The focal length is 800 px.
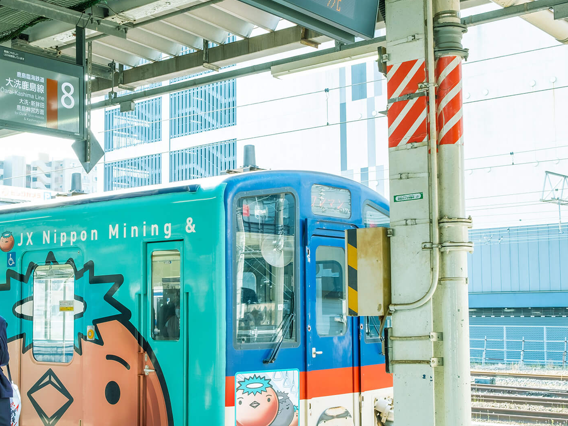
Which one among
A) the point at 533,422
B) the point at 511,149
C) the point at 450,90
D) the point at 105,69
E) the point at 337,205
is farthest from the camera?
the point at 511,149

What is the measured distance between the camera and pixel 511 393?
17982 mm

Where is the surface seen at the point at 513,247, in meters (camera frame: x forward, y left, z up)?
(31.07, -8.77, -1.32)

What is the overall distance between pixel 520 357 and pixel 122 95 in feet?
70.8

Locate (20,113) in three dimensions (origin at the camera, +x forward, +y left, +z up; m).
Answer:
(8.11, 2.72, 1.03)

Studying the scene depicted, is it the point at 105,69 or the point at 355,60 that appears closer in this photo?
the point at 355,60

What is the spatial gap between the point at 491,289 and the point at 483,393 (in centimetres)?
1425

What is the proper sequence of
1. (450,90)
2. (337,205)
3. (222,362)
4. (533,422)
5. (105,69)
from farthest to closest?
(533,422)
(105,69)
(337,205)
(222,362)
(450,90)

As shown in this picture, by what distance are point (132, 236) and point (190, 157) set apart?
216 feet

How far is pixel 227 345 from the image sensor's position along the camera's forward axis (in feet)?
21.1

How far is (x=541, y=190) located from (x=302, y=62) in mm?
21620

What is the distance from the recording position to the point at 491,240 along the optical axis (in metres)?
31.7

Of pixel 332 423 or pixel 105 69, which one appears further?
pixel 105 69

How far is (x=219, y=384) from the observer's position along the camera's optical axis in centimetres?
635

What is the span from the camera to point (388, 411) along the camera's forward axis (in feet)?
25.6

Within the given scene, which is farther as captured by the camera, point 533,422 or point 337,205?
point 533,422

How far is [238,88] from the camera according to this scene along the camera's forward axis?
59.7 meters

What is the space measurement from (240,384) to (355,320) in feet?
5.25

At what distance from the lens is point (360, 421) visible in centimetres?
757

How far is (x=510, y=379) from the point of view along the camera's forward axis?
2163 centimetres

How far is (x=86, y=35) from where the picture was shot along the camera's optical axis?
30.3ft

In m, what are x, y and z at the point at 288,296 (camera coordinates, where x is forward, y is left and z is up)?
(6.92, -0.04, -0.73)

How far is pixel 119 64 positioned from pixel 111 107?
22.9 inches
